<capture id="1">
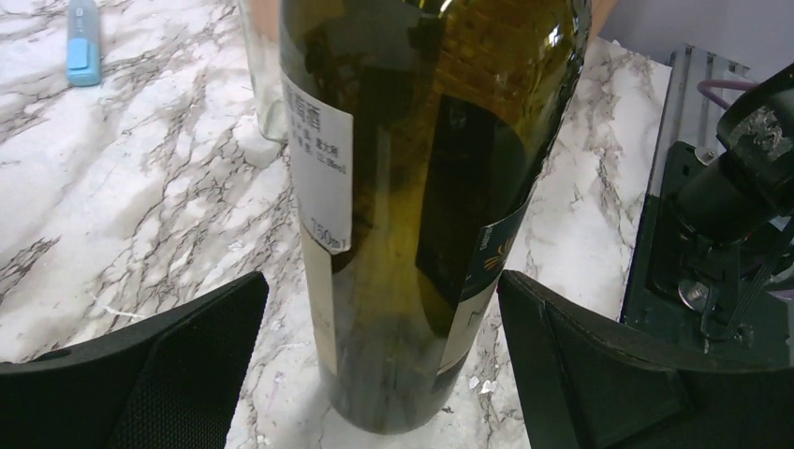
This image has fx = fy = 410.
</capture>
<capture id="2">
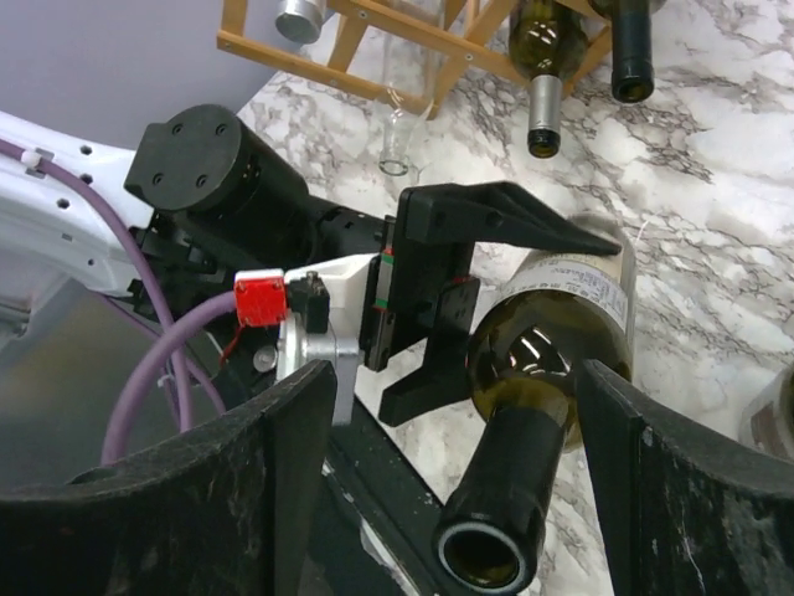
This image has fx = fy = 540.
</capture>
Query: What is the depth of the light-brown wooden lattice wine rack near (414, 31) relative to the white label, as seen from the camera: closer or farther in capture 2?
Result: Farther.
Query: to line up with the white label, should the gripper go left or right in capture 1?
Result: Left.
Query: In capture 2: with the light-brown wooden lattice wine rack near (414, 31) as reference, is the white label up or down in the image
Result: Down.
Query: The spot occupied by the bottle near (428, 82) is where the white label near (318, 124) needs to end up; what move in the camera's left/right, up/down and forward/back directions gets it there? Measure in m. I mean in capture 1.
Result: 0.023m right; 0.005m up; 0.012m back.
